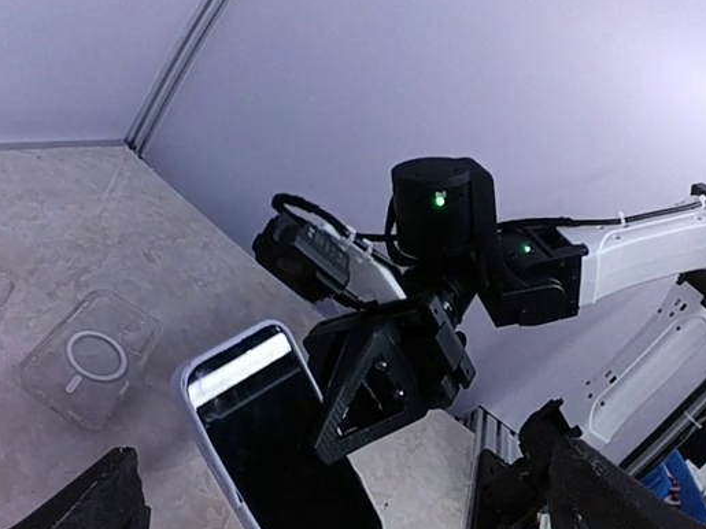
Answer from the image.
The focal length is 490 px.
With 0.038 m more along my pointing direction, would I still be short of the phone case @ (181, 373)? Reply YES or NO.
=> YES
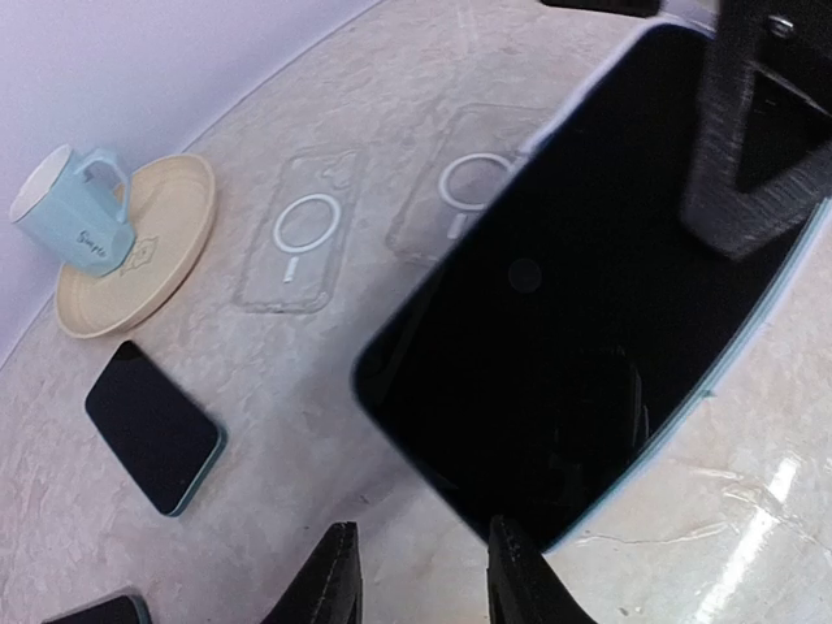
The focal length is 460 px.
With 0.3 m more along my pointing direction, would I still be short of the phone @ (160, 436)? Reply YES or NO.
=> NO
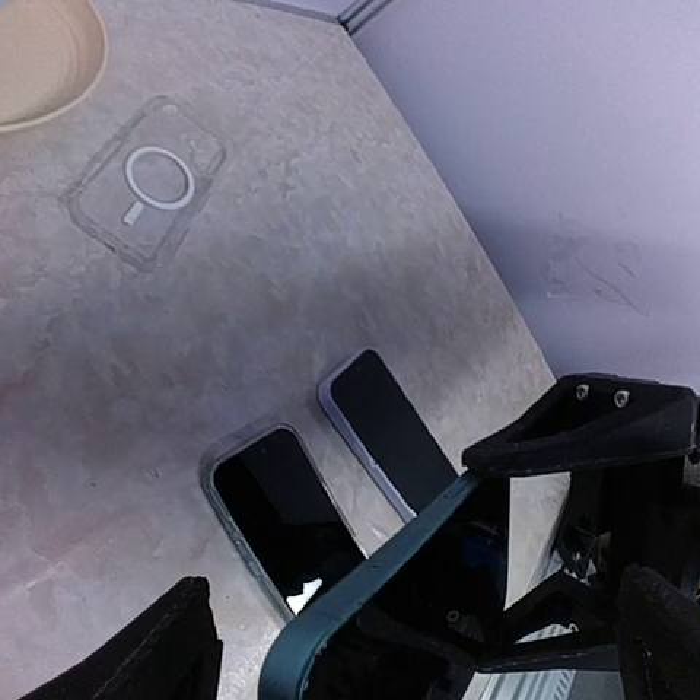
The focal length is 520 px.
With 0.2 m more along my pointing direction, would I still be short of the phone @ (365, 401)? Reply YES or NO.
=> YES
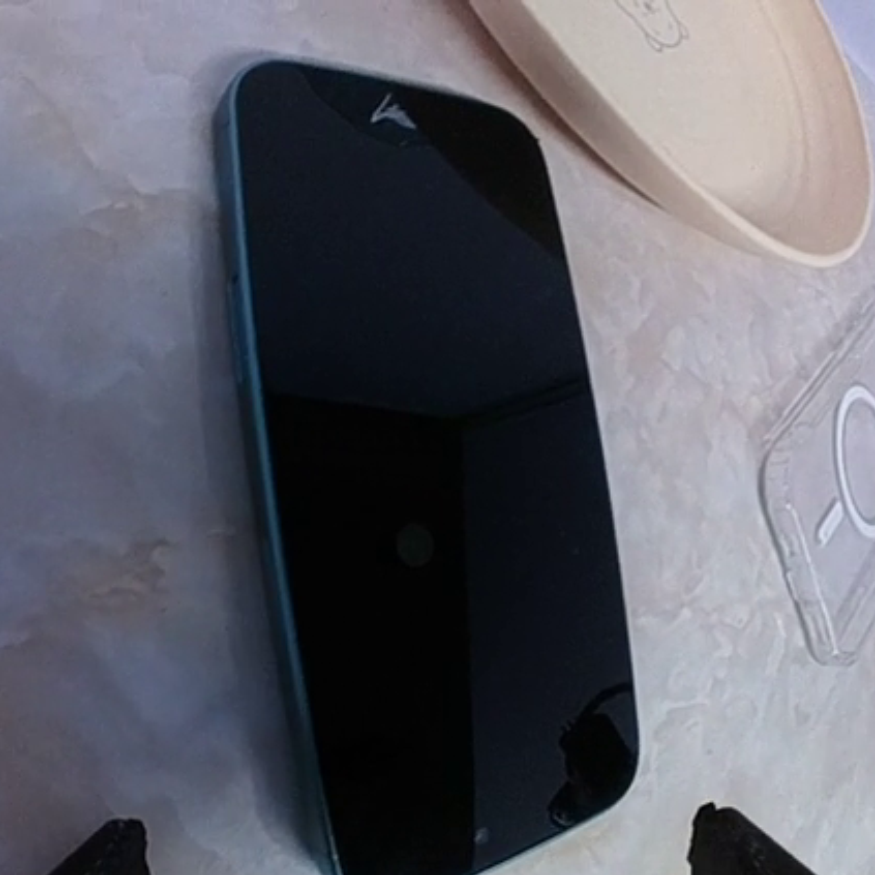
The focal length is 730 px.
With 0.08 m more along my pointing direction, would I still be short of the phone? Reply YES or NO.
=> NO
